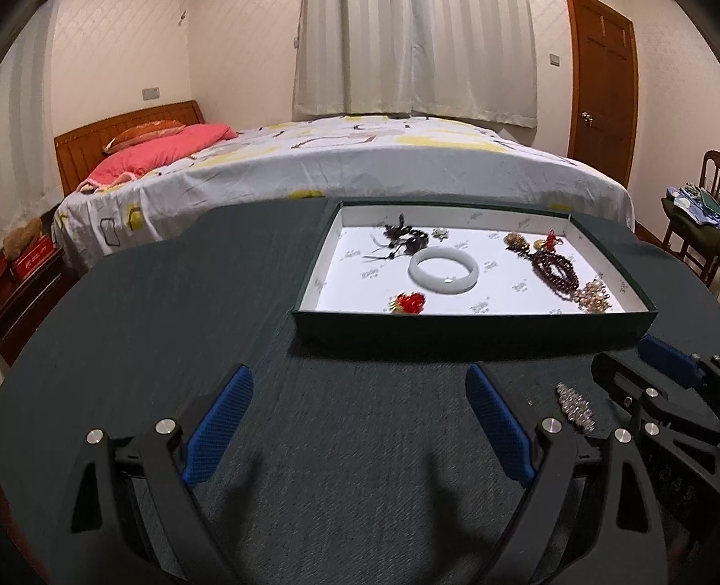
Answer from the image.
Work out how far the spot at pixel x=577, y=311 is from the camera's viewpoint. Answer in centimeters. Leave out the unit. 21.2
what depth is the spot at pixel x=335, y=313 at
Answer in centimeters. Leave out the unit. 18.1
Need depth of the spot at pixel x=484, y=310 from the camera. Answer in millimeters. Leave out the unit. 225
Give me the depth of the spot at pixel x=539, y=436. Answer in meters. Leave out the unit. 0.064
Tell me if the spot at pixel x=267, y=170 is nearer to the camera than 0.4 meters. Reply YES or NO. NO
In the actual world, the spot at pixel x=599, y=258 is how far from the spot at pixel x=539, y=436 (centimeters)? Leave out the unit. 31.4
